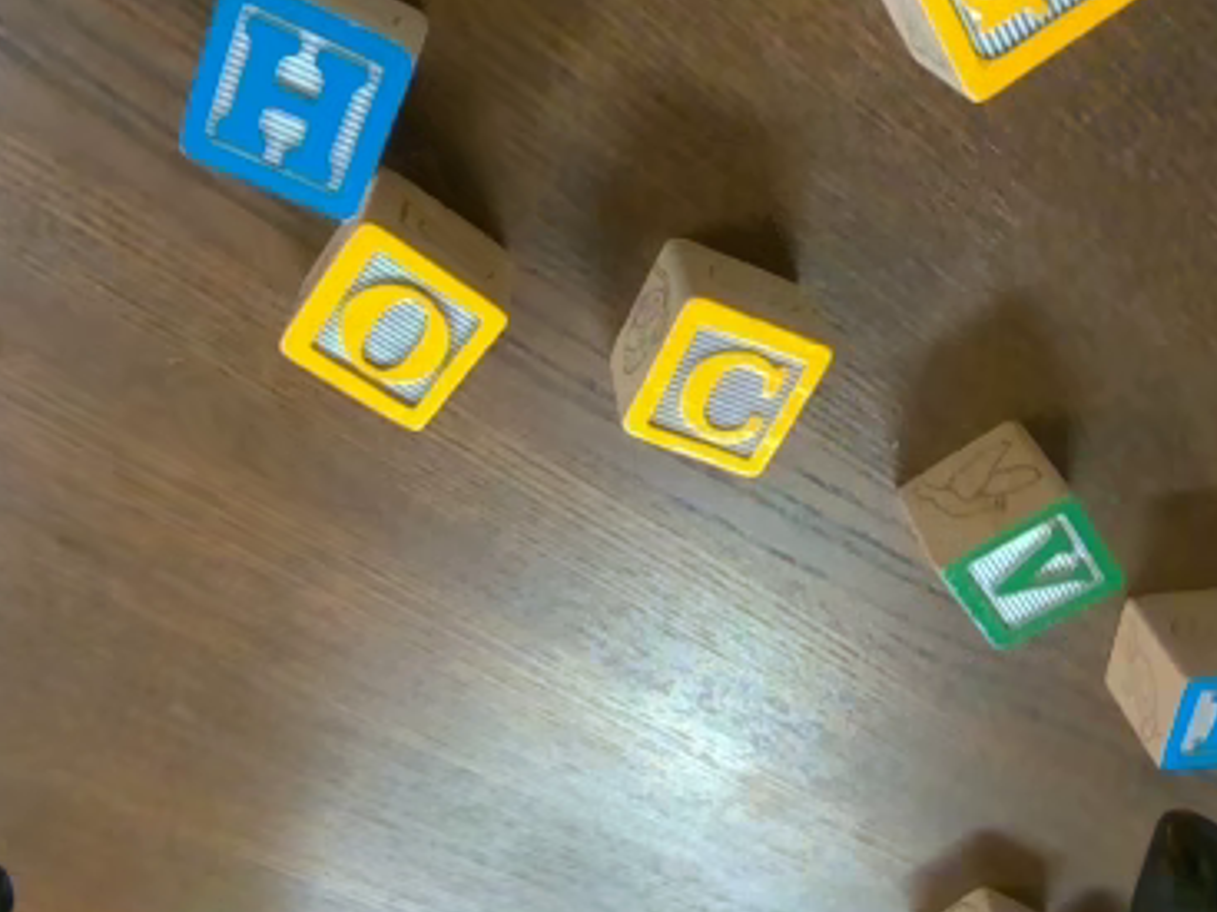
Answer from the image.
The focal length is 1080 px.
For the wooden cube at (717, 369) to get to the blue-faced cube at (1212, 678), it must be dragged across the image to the right.
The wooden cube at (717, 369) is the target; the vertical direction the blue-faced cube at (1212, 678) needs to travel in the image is up.
